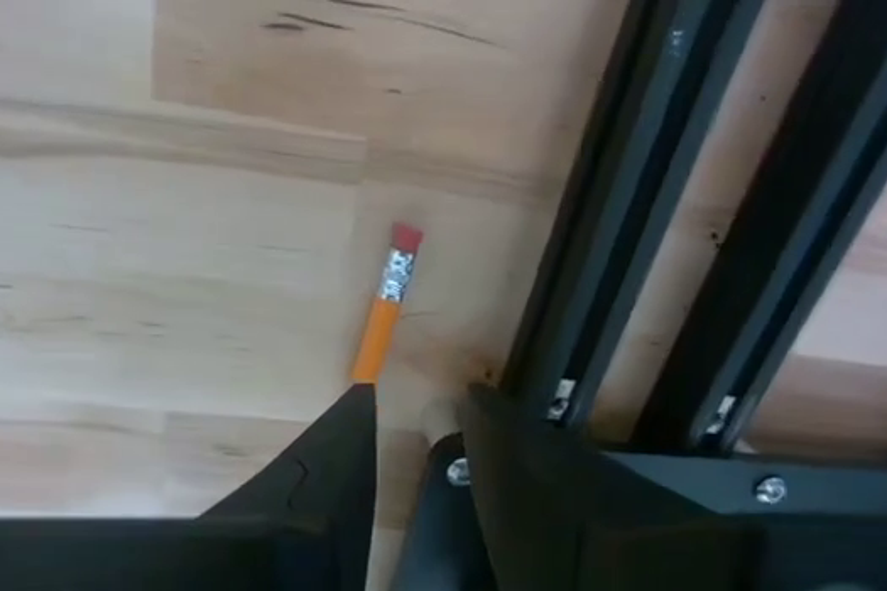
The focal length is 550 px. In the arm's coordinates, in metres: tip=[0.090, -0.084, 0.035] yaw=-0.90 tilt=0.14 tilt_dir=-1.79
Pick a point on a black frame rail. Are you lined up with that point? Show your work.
Black frame rail: at (832, 157)
Going straight down, the gripper lands at: (392, 291)
Offset right in the picture ≈ 0.110 m
Offset up in the picture ≈ 0.038 m
Picture right, in the arm's axes = (cos(yaw), sin(yaw)) = (cos(-0.90), sin(-0.90)) = (0.622, -0.783)
Picture up, in the arm's axes = (-sin(yaw), cos(yaw)) = (0.783, 0.622)
Move = offset right * picture right + offset up * picture up = 0.110 * (0.622, -0.783) + 0.038 * (0.783, 0.622) = (0.098, -0.062) m
New position = tip + move = (0.090, -0.084) + (0.098, -0.062) = (0.188, -0.146) m
Distance to move = sqrt(0.098^2 + (-0.062)^2) = 0.116 m
Lined up (within 0.02 m)? 0.116 >= 0.02, so no
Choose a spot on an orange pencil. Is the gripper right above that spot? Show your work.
Orange pencil: at (404, 233)
Going straight down, the gripper lands at: (392, 291)
Offset right in the picture ≈ 0.004 m
Offset up in the picture ≈ 0.016 m
Picture right, in the arm's axes = (cos(yaw), sin(yaw)) = (cos(-0.90), sin(-0.90)) = (0.622, -0.783)
Picture up, in the arm's axes = (-sin(yaw), cos(yaw)) = (0.783, 0.622)
Move = offset right * picture right + offset up * picture up = 0.004 * (0.622, -0.783) + 0.016 * (0.783, 0.622) = (0.015, 0.007) m
New position = tip + move = (0.090, -0.084) + (0.015, 0.007) = (0.105, -0.077) m
Distance to move = sqrt(0.015^2 + 0.007^2) = 0.017 m
Lined up (within 0.02 m)? 0.017 < 0.02, so yes
